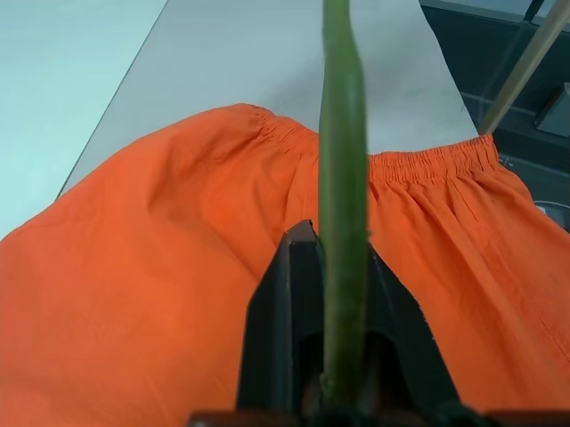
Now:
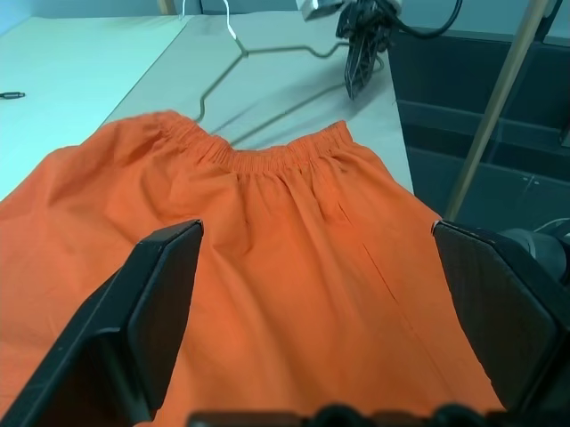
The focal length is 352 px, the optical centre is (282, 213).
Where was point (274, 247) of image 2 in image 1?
hidden
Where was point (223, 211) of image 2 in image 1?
hidden
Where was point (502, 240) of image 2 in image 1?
on the gripper
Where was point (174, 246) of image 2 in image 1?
on the gripper
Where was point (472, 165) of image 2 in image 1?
hidden
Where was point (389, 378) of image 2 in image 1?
out of view
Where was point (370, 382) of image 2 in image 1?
out of view
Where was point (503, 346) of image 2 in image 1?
on the gripper
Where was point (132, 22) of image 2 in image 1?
out of view
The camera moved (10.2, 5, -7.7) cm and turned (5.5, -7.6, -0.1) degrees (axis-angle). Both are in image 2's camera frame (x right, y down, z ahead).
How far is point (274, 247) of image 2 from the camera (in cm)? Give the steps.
Match in image 1: hidden, so can't triangulate
Depth ≈ 27.0 cm
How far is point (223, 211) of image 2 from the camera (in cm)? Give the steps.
Match in image 1: hidden, so can't triangulate
Depth ≈ 29.9 cm
